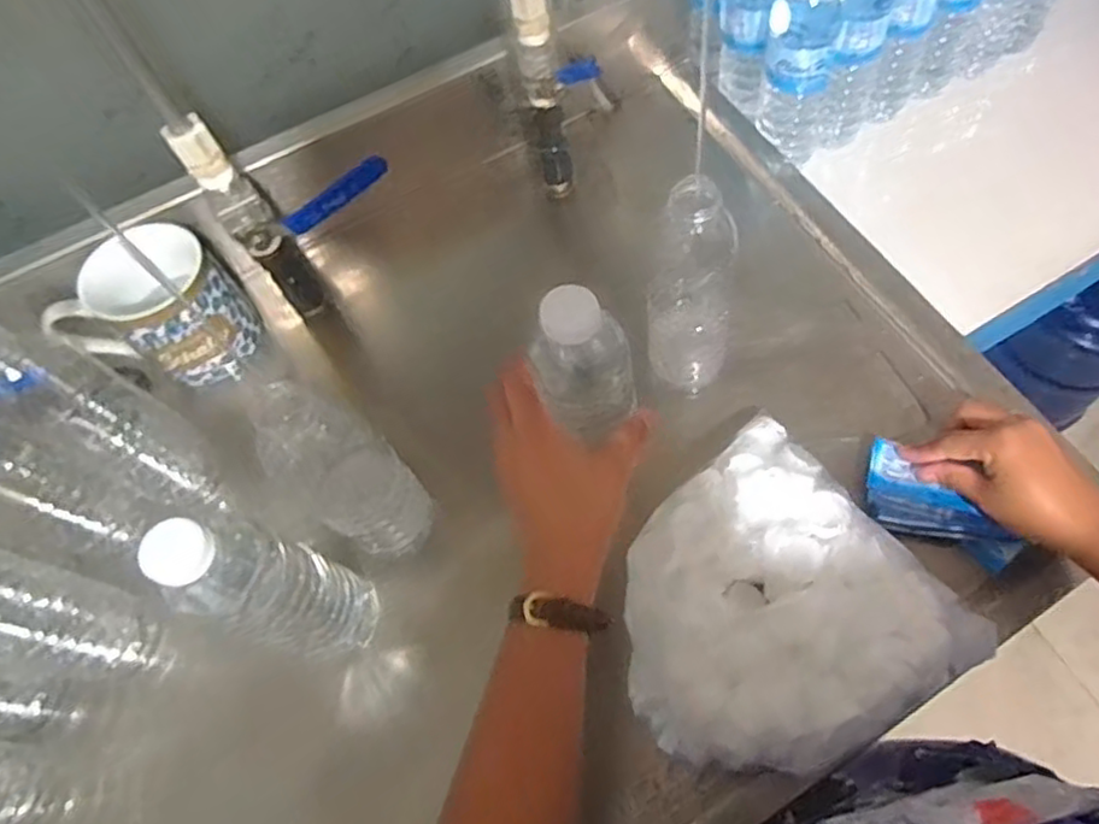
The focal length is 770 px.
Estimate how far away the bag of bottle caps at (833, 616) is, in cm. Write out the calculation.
Endpoints: (650, 517), (882, 735)
Real span ≈ 21.2 cm
Span in pixels = √((882 − 650)² + (735 − 517)²) = 318 px
Distance = focal length × real span ÷ span in pixels = 770 × 21.2 ÷ 318 = 51.3 cm
